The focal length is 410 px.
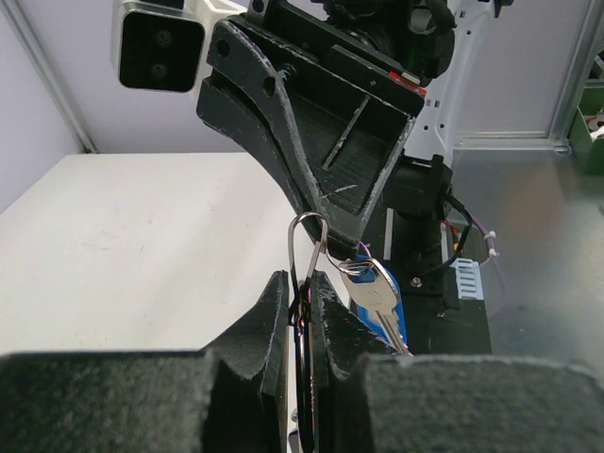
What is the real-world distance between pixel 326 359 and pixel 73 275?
665mm

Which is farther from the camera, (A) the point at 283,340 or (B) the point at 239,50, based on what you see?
(B) the point at 239,50

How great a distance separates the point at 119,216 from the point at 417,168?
52.5 centimetres

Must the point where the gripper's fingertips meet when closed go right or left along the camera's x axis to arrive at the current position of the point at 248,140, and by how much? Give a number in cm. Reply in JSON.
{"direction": "left", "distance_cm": 2.7}

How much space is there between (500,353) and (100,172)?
79.7cm

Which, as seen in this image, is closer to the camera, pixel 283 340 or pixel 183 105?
pixel 283 340

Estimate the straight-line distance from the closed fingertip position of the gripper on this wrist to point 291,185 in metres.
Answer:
0.04

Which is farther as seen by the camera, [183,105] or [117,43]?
[183,105]

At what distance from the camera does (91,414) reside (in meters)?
0.03

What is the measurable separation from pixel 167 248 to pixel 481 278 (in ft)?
1.53

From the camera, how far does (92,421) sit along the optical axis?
0.03 metres

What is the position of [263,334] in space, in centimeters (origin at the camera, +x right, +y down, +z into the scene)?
(-0.8, 2.3, 8.7)

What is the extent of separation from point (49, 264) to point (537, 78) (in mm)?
861

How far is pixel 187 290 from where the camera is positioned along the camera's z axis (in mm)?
580

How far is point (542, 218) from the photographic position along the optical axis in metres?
0.60

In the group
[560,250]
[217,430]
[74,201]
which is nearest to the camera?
[217,430]

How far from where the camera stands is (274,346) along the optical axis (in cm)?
8.0

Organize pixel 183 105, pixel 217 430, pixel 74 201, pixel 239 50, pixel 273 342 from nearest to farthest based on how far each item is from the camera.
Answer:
1. pixel 217 430
2. pixel 273 342
3. pixel 239 50
4. pixel 74 201
5. pixel 183 105

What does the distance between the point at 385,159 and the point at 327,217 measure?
4.8 centimetres

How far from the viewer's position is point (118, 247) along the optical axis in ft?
2.19

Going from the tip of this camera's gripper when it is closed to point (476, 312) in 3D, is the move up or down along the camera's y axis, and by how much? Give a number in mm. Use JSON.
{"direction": "down", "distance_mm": 86}

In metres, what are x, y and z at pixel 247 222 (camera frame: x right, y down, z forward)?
(-0.089, -0.007, 0.674)

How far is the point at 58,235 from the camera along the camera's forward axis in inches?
28.05

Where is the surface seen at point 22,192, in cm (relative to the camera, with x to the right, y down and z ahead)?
(-56.0, -6.9, 82.3)

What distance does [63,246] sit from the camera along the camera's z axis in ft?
2.25

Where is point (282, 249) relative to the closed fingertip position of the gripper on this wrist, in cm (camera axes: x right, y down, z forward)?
(-3.0, 1.5, 46.7)

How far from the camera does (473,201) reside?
644mm
